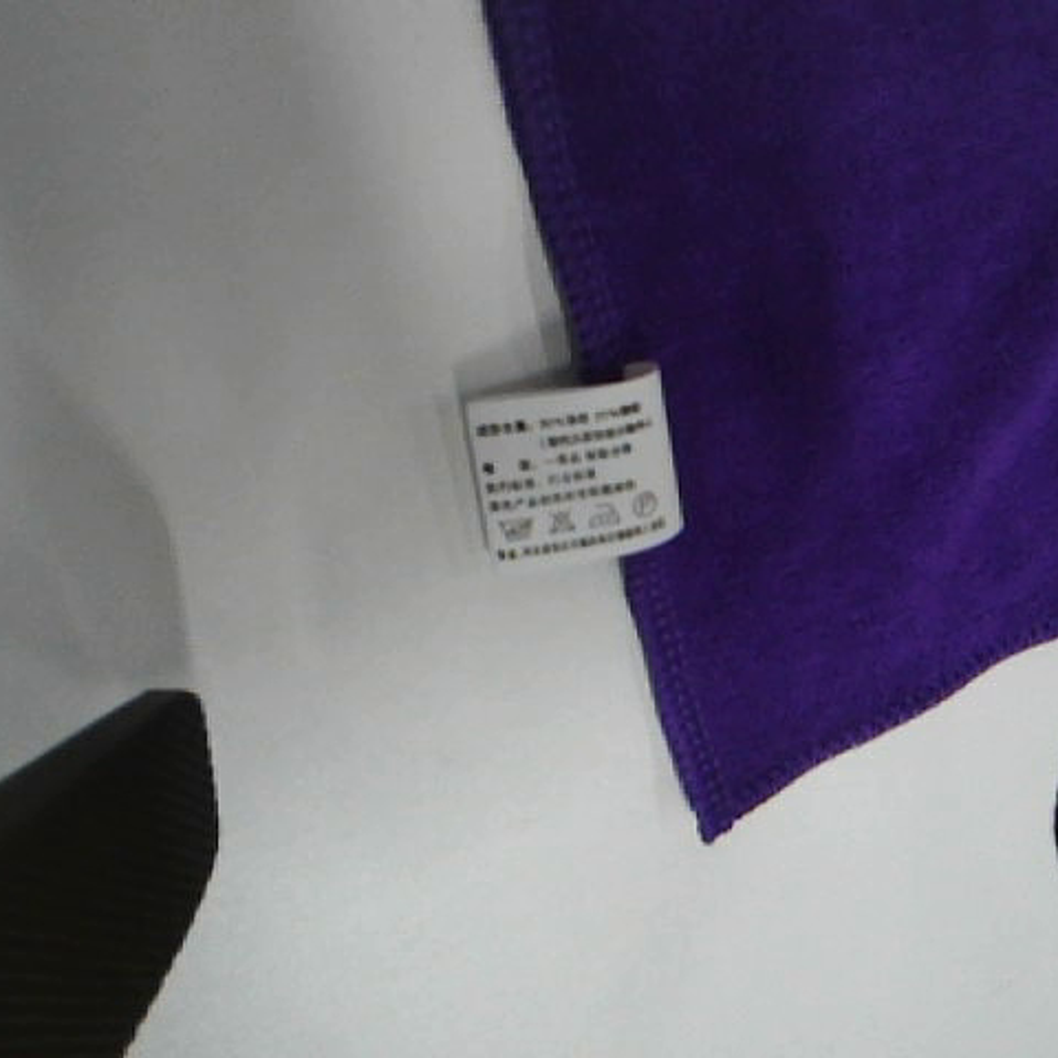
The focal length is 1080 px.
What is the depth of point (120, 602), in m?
0.13
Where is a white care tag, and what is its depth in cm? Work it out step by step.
Pixel: (571, 463)
Edges: (477, 483), (671, 453)
Span in the image = √((671 - 477)² + (483 - 453)²) = 196 px
Physical span ≈ 2.7 cm
Distance = focal length · physical span / span in the image = 1080 · 2.7 / 196 = 14.9 cm
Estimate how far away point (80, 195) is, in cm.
12.0
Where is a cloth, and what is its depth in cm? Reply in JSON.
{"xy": [979, 276], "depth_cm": 17.5}
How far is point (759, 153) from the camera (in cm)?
15.3
